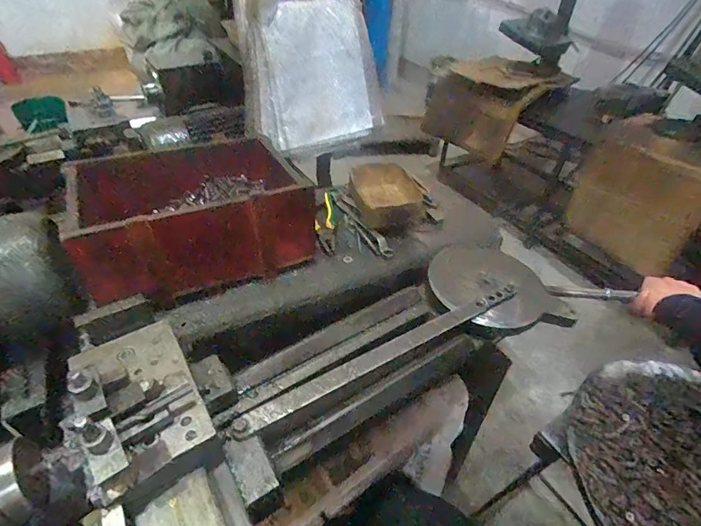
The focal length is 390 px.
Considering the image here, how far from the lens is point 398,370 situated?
539 millimetres

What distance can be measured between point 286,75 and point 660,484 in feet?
3.110

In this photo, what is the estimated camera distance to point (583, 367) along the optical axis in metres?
1.453

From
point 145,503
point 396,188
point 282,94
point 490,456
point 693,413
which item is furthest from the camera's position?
point 490,456

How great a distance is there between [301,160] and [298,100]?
12.8 centimetres

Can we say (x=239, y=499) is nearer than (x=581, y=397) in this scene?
Yes

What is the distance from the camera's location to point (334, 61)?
85.3 centimetres

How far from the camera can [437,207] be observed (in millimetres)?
906

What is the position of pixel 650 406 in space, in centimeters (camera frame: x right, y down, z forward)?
(49.1, 23.5, 63.9)

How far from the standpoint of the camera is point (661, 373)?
2.237 ft

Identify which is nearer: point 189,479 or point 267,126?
point 189,479

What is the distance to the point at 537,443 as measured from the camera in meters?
0.669

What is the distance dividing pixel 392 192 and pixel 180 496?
71.3 centimetres

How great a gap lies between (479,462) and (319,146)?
1047mm

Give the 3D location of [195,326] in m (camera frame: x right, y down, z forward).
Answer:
(-0.249, 0.103, 0.629)

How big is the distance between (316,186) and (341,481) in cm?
60.4

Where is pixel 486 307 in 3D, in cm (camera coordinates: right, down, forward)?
(20.8, 6.9, 59.8)

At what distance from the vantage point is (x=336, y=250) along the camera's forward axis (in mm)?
770

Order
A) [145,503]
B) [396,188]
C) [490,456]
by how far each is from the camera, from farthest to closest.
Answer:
1. [490,456]
2. [396,188]
3. [145,503]

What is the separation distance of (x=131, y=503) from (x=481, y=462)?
1.108 m

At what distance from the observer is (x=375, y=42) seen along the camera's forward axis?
7.324ft

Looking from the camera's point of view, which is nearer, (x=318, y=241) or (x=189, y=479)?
(x=189, y=479)

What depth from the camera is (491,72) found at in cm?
170.7
